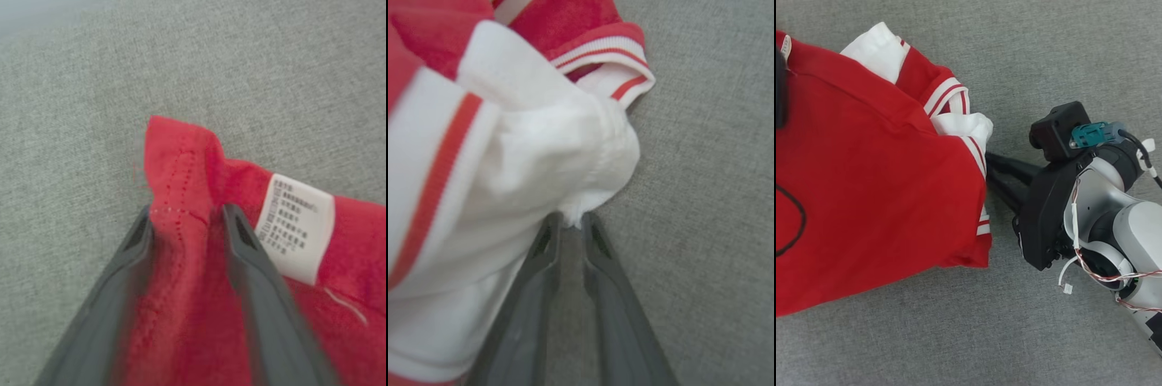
Prompt: depth of the surface at (249, 205)
Response: I'd say 10 cm.

Prompt: I want to know how far the surface at (49, 130) is from the camera.
Response: The depth is 12 cm.

Prompt: Which object lies further away from the lens, the surface at (236, 223) or the surface at (130, 70)?
Response: That's the surface at (130, 70).

Prompt: Any idea how far the surface at (236, 223) is from the surface at (16, 50)?
Response: Around 15 cm, point to point.

Prompt: Report the depth value at the surface at (16, 50).
Response: The depth is 14 cm.

Prompt: what's the real distance the surface at (49, 130) to the surface at (249, 205)
Response: It comes to 9 cm.

